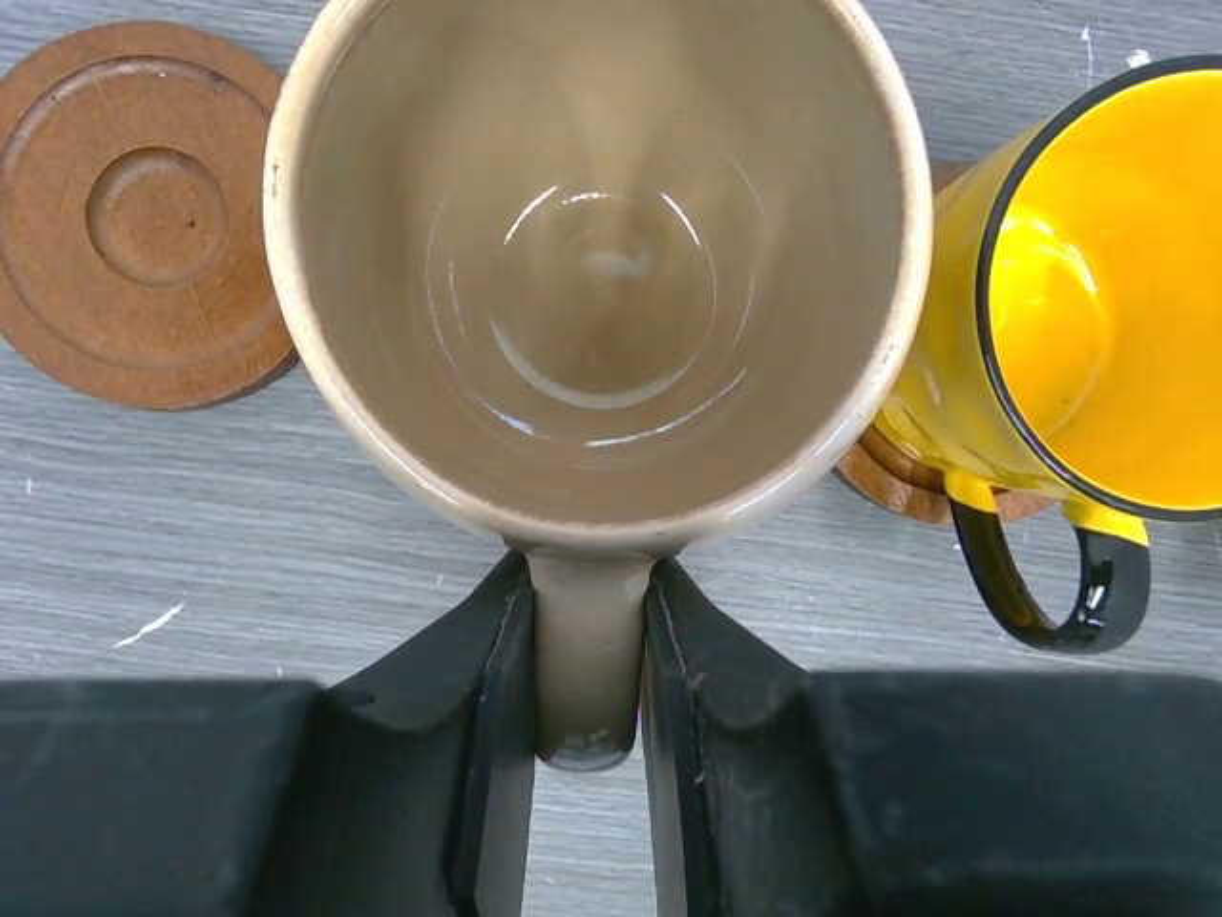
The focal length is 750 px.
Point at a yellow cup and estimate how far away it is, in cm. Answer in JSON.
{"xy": [1062, 373], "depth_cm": 22.1}
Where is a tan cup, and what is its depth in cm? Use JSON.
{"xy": [600, 249], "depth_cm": 16.5}
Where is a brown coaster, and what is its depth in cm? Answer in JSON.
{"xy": [138, 297], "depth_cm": 21.6}
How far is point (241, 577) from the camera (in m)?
0.230
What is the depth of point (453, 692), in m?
0.076
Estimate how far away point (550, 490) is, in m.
0.122
